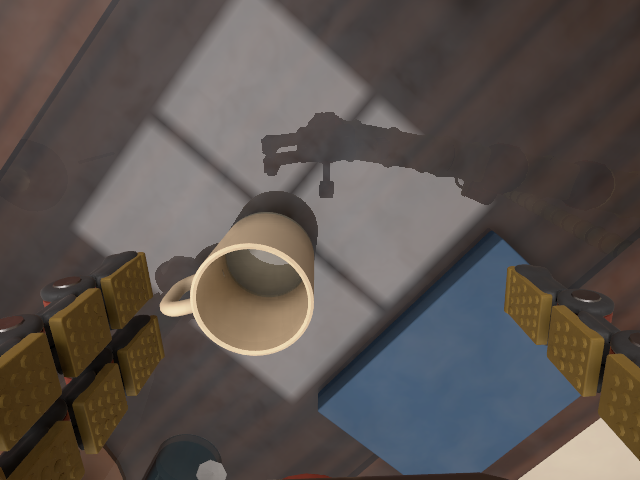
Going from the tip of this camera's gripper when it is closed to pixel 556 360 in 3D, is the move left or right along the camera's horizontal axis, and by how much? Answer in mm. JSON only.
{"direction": "right", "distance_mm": 67}

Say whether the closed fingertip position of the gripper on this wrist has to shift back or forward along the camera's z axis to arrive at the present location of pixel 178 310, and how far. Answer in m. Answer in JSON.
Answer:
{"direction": "forward", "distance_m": 0.152}

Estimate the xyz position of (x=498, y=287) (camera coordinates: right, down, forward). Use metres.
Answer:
(0.151, 0.040, 0.372)

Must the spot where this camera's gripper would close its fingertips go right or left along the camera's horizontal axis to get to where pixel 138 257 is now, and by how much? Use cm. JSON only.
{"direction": "left", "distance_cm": 6.8}

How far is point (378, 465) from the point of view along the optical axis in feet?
1.537

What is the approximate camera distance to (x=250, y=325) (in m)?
0.349

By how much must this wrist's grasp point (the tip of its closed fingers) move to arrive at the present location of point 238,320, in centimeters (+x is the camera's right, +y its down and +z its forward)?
(-6.8, 4.3, 18.2)

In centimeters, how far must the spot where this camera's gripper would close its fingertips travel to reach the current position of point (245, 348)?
17.2

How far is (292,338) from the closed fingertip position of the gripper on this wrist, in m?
0.155

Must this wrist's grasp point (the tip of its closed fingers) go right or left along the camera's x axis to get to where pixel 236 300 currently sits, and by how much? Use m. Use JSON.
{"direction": "left", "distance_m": 0.074}

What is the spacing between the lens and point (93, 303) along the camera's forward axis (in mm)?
128

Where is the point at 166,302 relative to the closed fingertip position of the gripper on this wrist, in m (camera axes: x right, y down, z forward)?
(-0.118, 0.025, 0.160)

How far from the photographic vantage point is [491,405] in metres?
0.410

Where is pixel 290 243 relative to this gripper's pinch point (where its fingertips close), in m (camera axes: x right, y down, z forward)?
(-0.025, -0.019, 0.152)

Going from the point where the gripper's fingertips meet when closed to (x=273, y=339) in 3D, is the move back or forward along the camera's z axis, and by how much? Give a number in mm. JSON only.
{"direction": "forward", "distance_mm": 160}

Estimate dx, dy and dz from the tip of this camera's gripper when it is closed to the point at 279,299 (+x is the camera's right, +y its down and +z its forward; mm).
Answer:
(-39, 32, 222)

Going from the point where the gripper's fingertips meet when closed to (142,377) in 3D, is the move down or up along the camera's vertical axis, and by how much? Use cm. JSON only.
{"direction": "down", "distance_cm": 2.7}

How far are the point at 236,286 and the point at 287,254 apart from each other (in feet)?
0.368

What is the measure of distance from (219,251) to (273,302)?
108 mm

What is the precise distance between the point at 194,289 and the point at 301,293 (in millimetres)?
98
